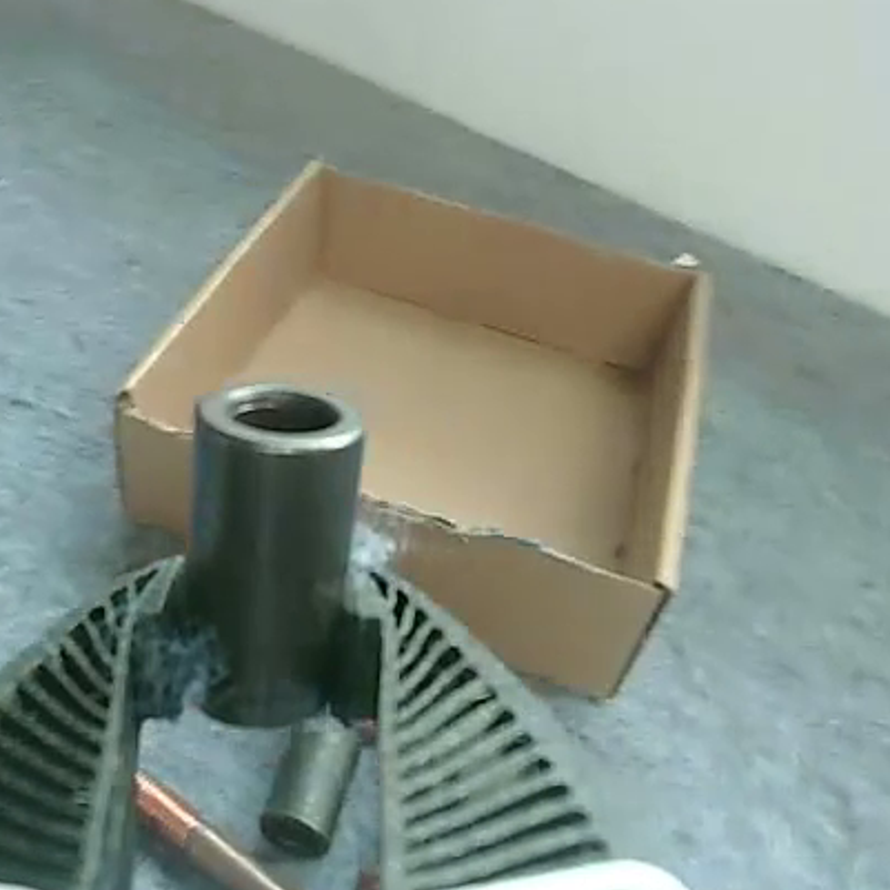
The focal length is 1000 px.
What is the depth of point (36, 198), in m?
0.437
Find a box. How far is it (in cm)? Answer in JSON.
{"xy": [469, 385], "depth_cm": 37.0}
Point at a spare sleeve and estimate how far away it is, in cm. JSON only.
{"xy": [307, 791], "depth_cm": 23.5}
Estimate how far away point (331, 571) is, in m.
0.110
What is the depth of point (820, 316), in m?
0.433
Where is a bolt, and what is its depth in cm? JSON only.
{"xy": [176, 815], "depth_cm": 23.4}
